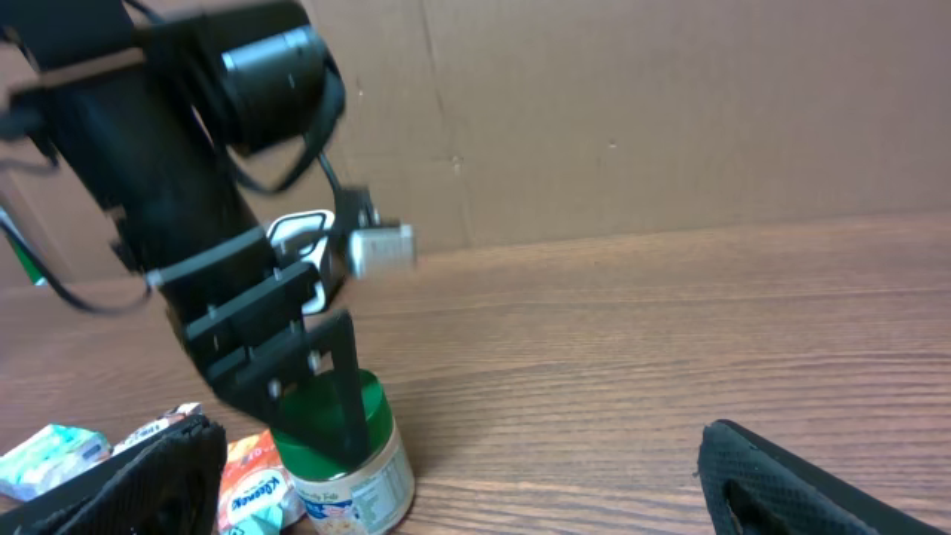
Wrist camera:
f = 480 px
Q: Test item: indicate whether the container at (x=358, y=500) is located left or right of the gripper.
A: left
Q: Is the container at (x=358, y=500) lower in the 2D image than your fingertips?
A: yes
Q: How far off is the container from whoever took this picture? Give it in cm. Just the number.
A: 26.5
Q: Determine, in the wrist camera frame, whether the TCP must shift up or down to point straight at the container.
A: down
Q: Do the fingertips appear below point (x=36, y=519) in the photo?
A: no
